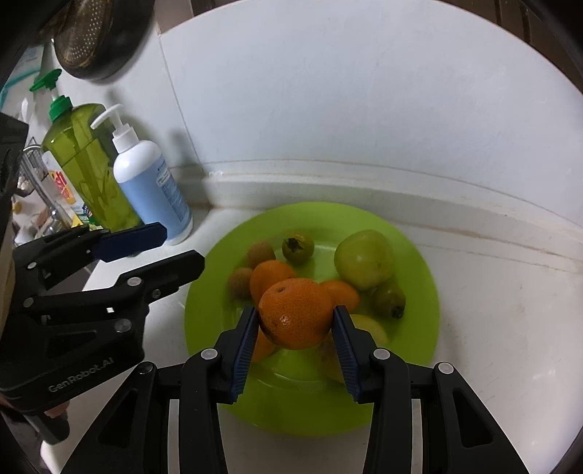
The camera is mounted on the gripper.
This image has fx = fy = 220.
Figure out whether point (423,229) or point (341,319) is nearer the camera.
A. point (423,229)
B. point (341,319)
B.
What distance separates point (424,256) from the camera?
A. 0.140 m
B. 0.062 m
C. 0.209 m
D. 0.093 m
C.
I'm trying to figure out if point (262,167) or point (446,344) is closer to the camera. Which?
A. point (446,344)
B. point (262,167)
A.
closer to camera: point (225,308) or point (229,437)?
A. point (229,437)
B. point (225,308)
A.
